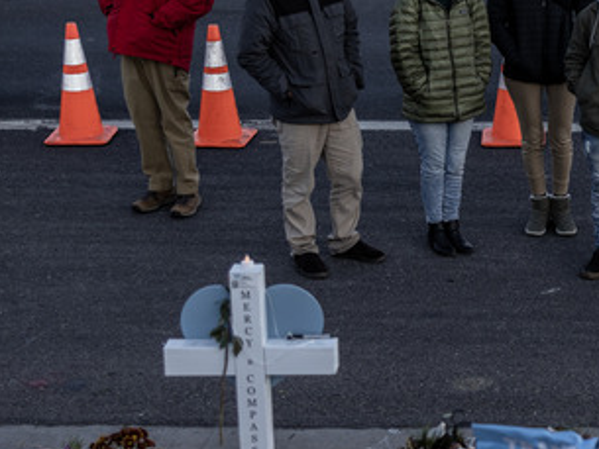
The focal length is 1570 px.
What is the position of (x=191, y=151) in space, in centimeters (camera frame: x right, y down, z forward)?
(-67, -45, 998)

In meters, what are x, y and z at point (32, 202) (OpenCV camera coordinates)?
(-1.71, -0.14, 10.40)

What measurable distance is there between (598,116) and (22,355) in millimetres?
3277

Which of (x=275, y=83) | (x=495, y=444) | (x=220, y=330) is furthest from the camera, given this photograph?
(x=275, y=83)

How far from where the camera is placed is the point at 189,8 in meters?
9.60

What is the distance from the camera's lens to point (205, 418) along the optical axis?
24.3ft

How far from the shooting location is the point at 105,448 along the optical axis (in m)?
6.29

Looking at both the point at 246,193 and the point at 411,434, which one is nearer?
the point at 411,434

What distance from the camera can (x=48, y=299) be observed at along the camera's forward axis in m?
8.89

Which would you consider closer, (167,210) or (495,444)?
(495,444)

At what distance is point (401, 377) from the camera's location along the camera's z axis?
7692mm

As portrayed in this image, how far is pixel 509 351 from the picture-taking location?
790 cm

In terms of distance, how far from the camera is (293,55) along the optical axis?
345 inches

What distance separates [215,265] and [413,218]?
137 cm

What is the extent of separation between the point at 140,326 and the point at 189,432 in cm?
130

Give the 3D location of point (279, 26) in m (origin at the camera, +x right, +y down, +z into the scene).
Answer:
(-0.10, -1.09, 8.72)

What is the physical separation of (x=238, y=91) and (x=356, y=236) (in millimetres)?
3623

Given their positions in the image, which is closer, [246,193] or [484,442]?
[484,442]

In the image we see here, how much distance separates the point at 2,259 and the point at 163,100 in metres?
1.39

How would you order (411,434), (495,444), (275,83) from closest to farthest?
(495,444)
(411,434)
(275,83)

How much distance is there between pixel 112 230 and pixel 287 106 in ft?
5.46

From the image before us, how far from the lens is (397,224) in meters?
9.73

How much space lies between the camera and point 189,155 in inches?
393
